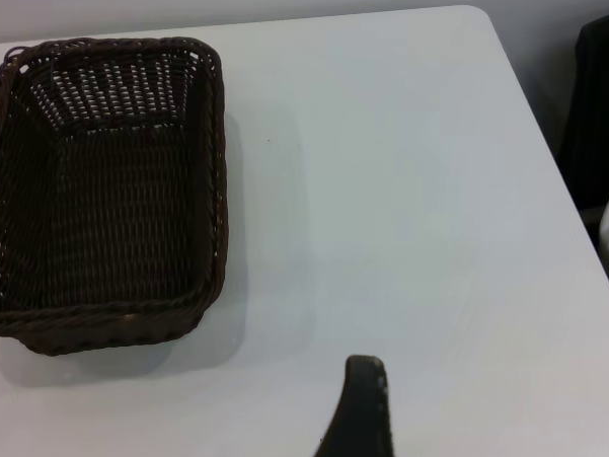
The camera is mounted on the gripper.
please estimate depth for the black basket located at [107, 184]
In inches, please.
approx. 24in
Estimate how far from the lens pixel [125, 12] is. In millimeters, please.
approx. 763mm
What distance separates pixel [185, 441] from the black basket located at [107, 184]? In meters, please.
approx. 0.27m
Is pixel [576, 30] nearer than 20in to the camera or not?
nope
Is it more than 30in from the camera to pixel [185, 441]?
nope
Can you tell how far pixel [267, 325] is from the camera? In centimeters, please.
approx. 51cm
